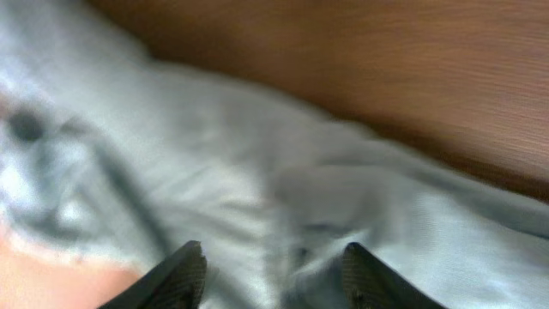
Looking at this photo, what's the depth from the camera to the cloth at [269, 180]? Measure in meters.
Roughly 0.144 metres
